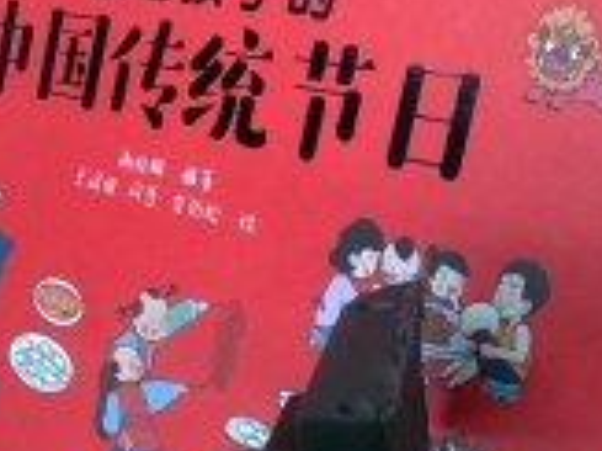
* **distance camera to the point at (x=570, y=308):** 3.5 inches
* **the point at (x=131, y=234) depth estimate:** 5.6 inches
* **farther target (the point at (x=400, y=445), the point at (x=493, y=327)):** the point at (x=493, y=327)
